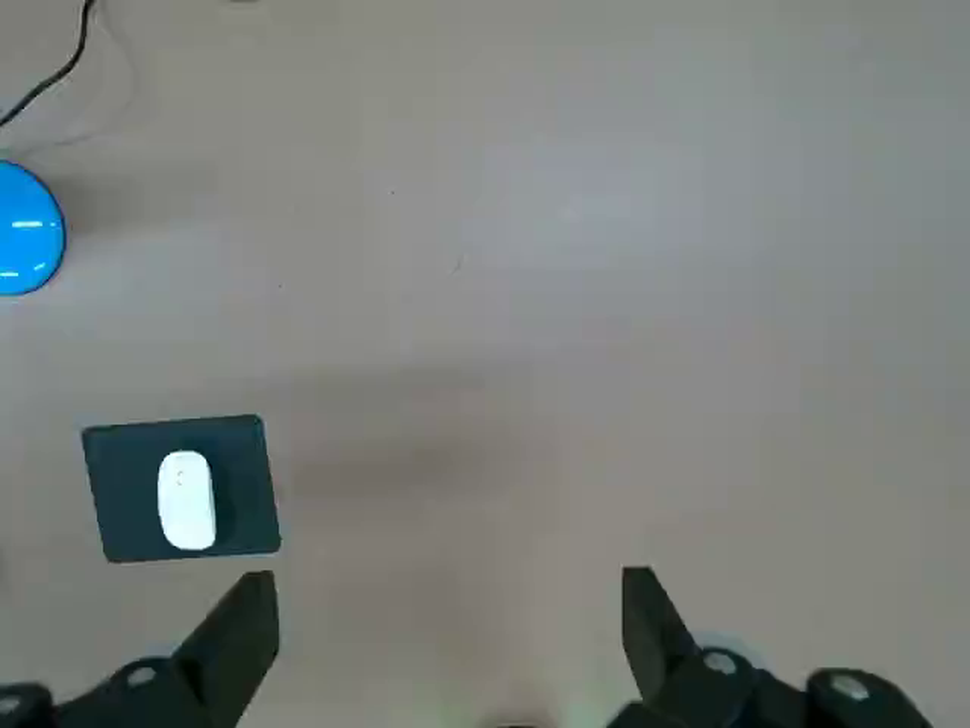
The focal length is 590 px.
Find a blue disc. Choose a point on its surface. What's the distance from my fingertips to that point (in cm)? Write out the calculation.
Where the fingertips would meet: pixel (454, 572), depth ≈ 15.6 cm
Blue disc: pixel (32, 220), depth ≈ 59.7 cm
Ahead = object depth - fingertip depth = 59.7 - 15.6 = 44.1 cm
Right of the fingertips ≈ -45.8 cm
Down from the fingertips ≈ -20.4 cm
Total distance = √(ahead² + right² + down²) = √(44.1² + (-45.8)² + (-20.4)²) = 66.8 cm
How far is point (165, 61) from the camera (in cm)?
58.6
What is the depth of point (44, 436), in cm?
65.6
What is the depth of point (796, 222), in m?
0.596
